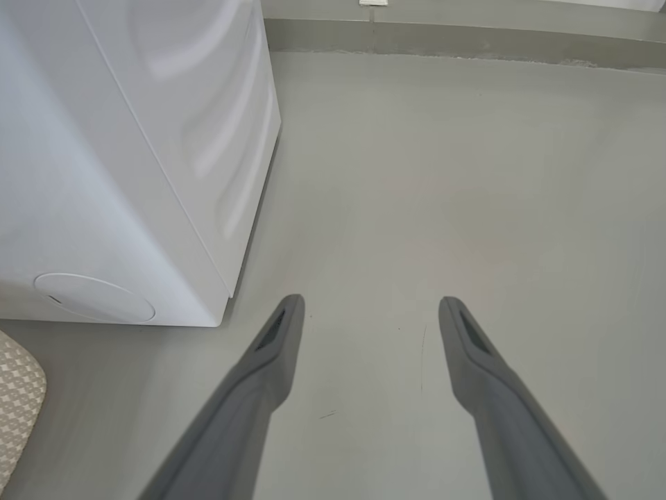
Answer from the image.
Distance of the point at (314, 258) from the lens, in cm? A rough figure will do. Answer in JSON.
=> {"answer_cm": 46}
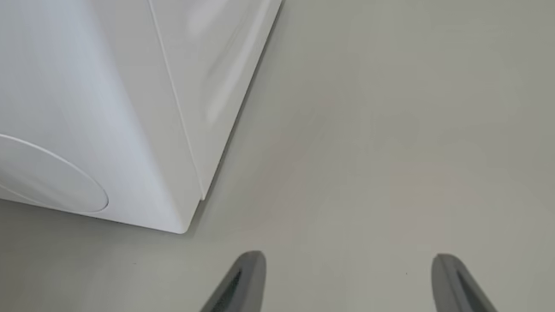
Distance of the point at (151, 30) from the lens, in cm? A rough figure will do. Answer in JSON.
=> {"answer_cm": 26}
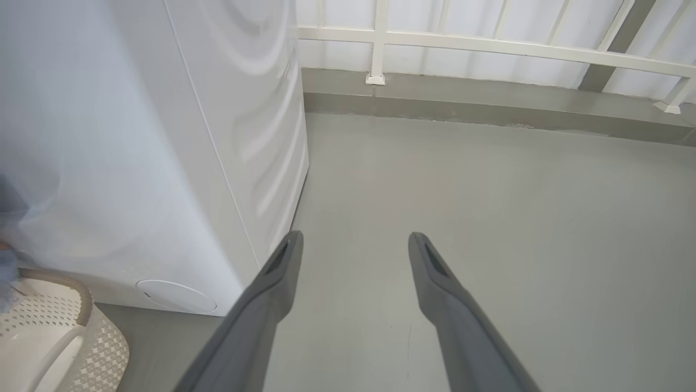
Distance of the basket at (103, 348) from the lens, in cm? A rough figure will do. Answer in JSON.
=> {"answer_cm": 32}
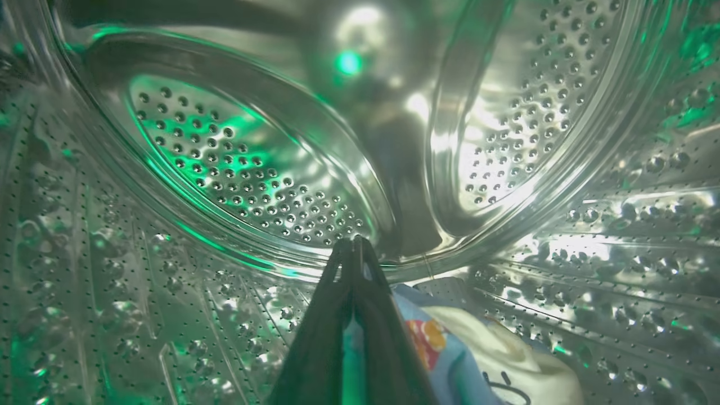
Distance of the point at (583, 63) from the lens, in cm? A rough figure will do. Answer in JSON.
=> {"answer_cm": 23}
